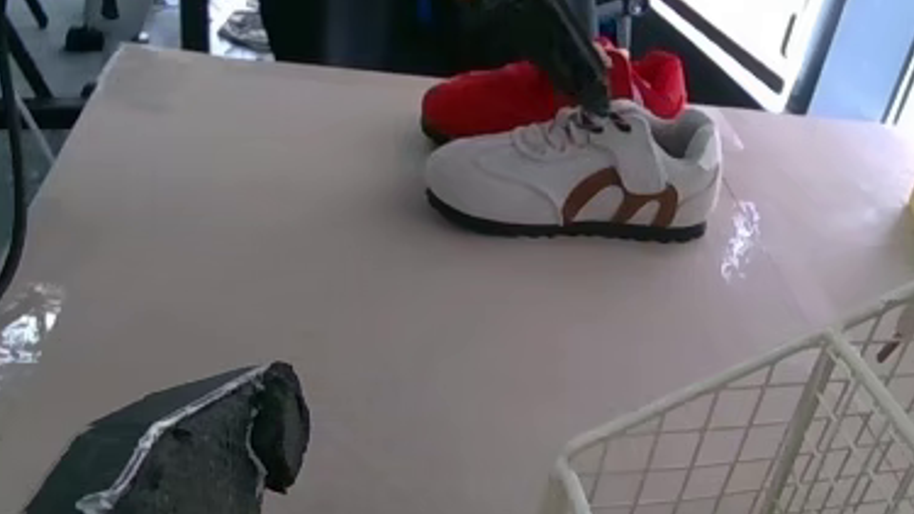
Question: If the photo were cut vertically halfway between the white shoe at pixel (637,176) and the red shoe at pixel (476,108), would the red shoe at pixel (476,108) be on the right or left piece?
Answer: Left

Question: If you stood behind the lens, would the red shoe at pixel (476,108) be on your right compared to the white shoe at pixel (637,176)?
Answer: No

